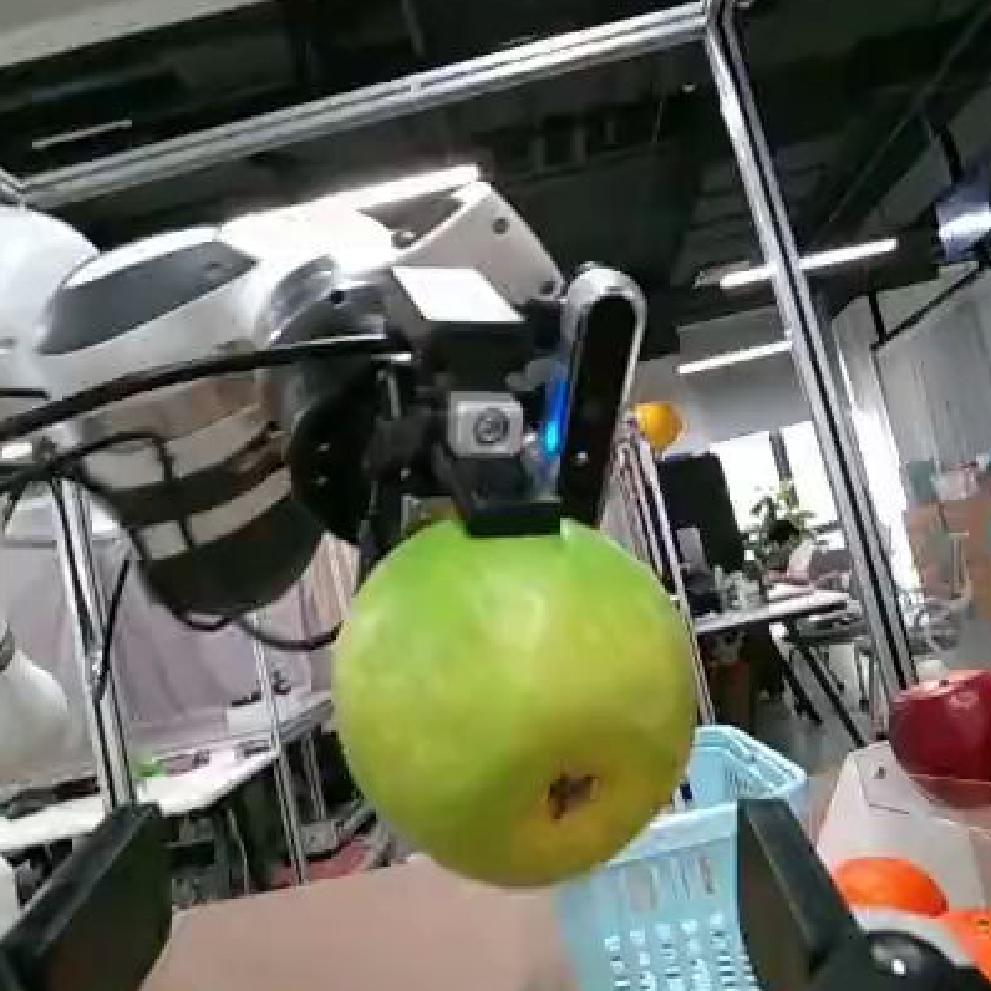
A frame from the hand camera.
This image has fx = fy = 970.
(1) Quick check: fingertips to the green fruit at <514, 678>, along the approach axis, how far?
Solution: around 1.3 inches
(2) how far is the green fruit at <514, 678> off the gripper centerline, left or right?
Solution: 0.3 inches right
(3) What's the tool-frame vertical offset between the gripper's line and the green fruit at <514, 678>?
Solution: 0.4 inches up
